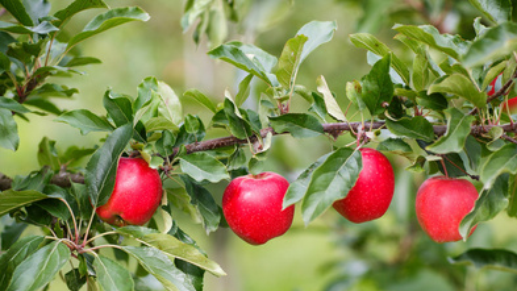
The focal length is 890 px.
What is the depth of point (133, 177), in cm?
88.5
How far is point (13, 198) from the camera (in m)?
0.84
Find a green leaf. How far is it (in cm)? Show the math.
Location: (172, 248)
Opposite edges: (119, 228), (225, 273)
Span in pixels = √((225 - 119)² + (273 - 228)²) = 115 px
True span ≈ 11.0 cm
Distance = focal length × true span / span in pixels = 890 × 11.0 / 115 = 85.1 cm
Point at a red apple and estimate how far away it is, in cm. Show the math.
Location: (369, 190)
Opposite edges: (354, 221), (383, 156)
Span in pixels = √((383 - 354)² + (221 - 156)²) = 71 px
True span ≈ 7.3 cm
Distance = focal length × true span / span in pixels = 890 × 7.3 / 71 = 91.5 cm
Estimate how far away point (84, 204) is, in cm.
89.2
